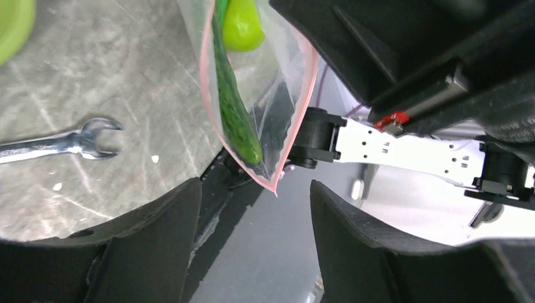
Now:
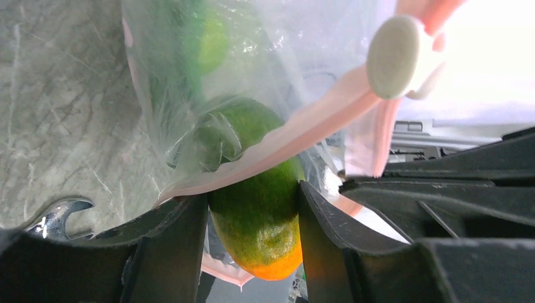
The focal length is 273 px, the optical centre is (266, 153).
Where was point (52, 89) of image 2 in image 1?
[98, 27]
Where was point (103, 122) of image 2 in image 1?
[137, 62]
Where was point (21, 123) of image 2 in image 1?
[72, 48]
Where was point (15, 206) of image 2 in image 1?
[63, 113]
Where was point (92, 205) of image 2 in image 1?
[121, 129]
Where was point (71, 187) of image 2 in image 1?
[107, 109]
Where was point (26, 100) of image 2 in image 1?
[78, 32]
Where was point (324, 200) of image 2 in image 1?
moved
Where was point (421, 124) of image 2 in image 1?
hidden
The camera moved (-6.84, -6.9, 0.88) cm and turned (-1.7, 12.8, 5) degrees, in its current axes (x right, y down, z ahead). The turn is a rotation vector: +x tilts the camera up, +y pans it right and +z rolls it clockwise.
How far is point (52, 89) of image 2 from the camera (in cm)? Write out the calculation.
Same point in image 1: (98, 27)
Lens distortion: small
Corrected for the turn = (98, 27) rotated by (1.7, -12.8, -5) degrees = (-19, 12)
Shift in y = 12 - 89 = -77 px
Pixels from centre = 12 - 153 = -141 px
Depth = (focal length × move down - pixels from centre × move ahead) / shift = (273 × (-6.9) - (-141) × 0.88) / (-77) = (-1883.7 - (-124.08)) / (-77) = -1759.62 / (-77) = 22.9 cm
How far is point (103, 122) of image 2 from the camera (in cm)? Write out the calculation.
Same point in image 1: (137, 62)
Lens distortion: small
Corrected for the turn = (137, 62) rotated by (1.7, -12.8, -5) degrees = (40, 55)
Shift in y = 55 - 122 = -67 px
Pixels from centre = 55 - 153 = -98 px
Depth = (focal length × move down - pixels from centre × move ahead) / shift = (273 × (-6.9) - (-98) × 0.88) / (-67) = (-1883.7 - (-86.24)) / (-67) = -1797.46 / (-67) = 26.8 cm
